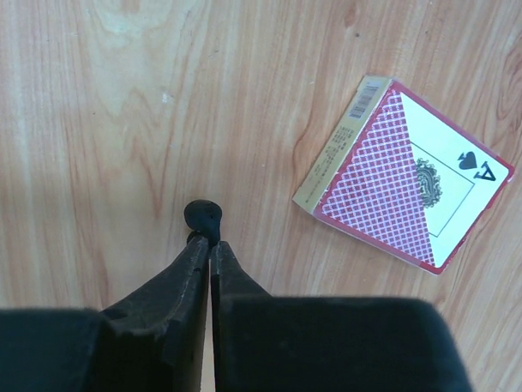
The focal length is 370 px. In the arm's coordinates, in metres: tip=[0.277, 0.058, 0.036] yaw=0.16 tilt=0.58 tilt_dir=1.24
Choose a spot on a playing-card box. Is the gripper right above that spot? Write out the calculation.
Playing-card box: at (405, 179)
Going straight down, the gripper lands at: (199, 229)
Error right in the picture ≈ 0.091 m
Error up in the picture ≈ 0.020 m
Picture right, in the arm's axes = (cos(yaw), sin(yaw)) = (cos(0.16), sin(0.16)) = (0.987, 0.159)
Picture up, in the arm's axes = (-sin(yaw), cos(yaw)) = (-0.159, 0.987)
Move = error right · picture right + error up · picture up = 0.091 · (0.987, 0.159) + 0.020 · (-0.159, 0.987) = (0.087, 0.034) m
New position = tip + move = (0.277, 0.058) + (0.087, 0.034) = (0.364, 0.092) m
Length of the move = √(0.087² + 0.034²) = 0.093 m
Lined up (within 0.02 m)? 0.093 ≥ 0.02, so no
